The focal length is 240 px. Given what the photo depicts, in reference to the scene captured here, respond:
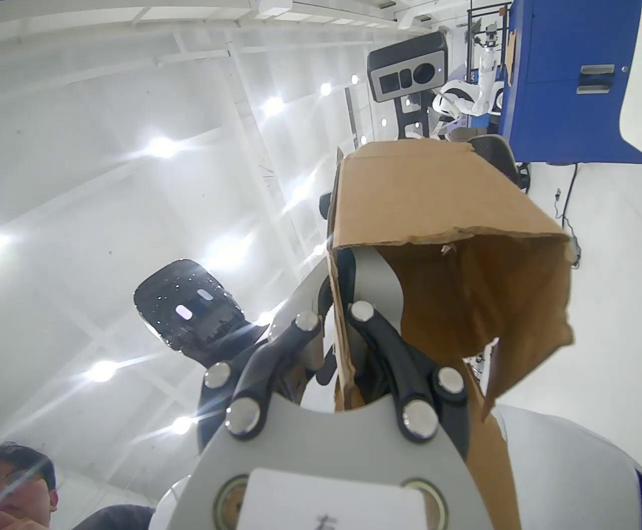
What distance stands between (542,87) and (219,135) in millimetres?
4102

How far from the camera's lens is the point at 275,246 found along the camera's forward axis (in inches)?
185.14

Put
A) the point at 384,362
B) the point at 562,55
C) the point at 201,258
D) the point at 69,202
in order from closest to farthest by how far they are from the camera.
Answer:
the point at 384,362
the point at 562,55
the point at 69,202
the point at 201,258

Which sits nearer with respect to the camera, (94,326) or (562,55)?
(562,55)

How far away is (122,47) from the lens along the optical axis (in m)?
2.831

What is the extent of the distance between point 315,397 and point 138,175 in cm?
392.6

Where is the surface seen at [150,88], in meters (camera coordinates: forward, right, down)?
(3.100, -2.419, -2.249)

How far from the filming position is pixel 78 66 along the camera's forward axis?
2.535 meters

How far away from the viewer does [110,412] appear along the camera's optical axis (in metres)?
2.883

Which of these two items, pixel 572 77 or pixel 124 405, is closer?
pixel 572 77

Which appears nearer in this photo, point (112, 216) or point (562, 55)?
point (562, 55)

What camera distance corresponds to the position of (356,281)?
9.7cm

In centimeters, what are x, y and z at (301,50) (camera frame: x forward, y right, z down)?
(493.6, -53.2, -425.1)

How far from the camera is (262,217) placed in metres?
4.474

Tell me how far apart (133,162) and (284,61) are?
3.499 metres

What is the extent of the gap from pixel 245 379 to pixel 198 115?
4539mm

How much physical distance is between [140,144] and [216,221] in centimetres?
142.0

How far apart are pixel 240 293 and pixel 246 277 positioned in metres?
0.288

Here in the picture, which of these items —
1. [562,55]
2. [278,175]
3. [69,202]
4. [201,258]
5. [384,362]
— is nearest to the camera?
[384,362]

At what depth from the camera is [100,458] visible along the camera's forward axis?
2760mm

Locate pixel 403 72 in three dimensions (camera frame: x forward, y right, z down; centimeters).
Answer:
(20.4, 6.7, -15.5)

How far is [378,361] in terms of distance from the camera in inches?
2.95

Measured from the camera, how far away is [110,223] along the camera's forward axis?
9.558 ft
